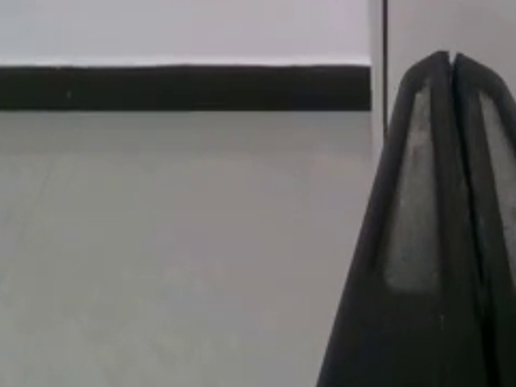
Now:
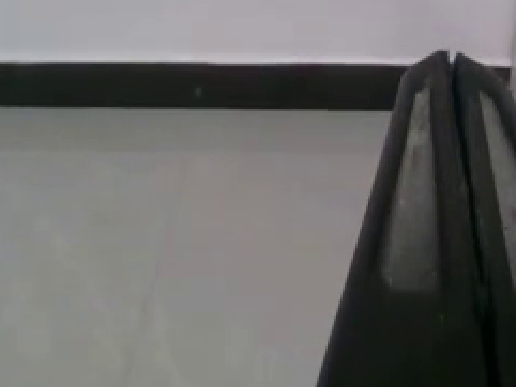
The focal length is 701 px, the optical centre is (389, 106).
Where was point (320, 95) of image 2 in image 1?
[184, 96]
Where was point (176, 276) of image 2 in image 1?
[17, 277]
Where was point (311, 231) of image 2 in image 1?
[159, 231]
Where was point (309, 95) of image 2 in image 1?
[174, 96]
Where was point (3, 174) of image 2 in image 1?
out of view
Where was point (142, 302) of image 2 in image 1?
out of view
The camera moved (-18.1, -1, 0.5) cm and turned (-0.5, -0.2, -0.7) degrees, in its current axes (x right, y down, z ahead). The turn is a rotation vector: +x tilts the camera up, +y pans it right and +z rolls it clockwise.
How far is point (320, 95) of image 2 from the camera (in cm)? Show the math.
Same point in image 1: (184, 96)
Lens distortion: small
Without the rotation = (184, 96) rotated by (0.5, 0.2, 0.7) degrees = (187, 87)
Shift in x = 187 - 320 = -133 px
Pixels from centre = 187 - 389 = -202 px
Depth = (focal length × move right - pixels from centre × move ahead) / shift = (701 × (-18.1) - (-202) × 0.5) / (-133) = (-12688.1 - (-101)) / (-133) = -12587.1 / (-133) = 94.6 cm
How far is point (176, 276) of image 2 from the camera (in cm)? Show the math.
Same point in image 1: (17, 277)
Lens distortion: small
Without the rotation = (17, 277) rotated by (0.5, 0.2, 0.7) degrees = (19, 266)
Shift in x = 19 - 176 = -157 px
Pixels from centre = 19 - 389 = -370 px
Depth = (focal length × move right - pixels from centre × move ahead) / shift = (701 × (-18.1) - (-370) × 0.5) / (-157) = (-12688.1 - (-185)) / (-157) = -12503.1 / (-157) = 79.6 cm
